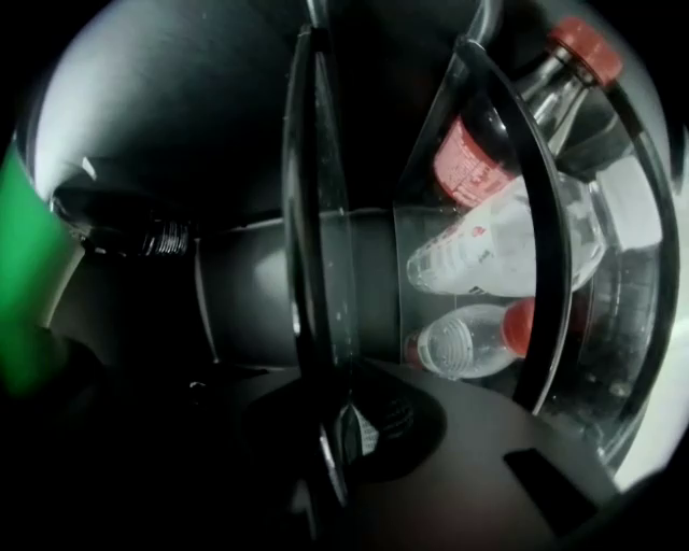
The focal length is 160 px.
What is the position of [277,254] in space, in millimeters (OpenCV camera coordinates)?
(-122, -39, 274)

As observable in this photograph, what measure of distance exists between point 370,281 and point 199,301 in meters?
0.363

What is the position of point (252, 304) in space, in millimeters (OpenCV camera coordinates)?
(-179, 52, 283)

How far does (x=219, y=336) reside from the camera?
29.4 centimetres

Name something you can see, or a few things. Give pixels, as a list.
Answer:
- glass shelf [313, 270]
- red cap [587, 50]

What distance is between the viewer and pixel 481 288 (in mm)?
84

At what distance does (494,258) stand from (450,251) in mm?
42

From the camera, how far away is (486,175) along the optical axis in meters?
0.067

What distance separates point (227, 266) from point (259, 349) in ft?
0.581

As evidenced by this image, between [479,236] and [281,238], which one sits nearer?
[479,236]

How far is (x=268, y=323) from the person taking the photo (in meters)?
0.283

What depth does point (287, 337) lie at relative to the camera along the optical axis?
0.924 ft

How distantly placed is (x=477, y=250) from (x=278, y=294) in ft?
0.933

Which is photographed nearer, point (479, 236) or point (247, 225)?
point (479, 236)

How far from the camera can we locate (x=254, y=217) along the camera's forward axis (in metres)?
0.260

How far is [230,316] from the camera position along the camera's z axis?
0.946 ft

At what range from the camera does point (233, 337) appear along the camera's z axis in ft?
0.955

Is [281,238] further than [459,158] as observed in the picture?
Yes
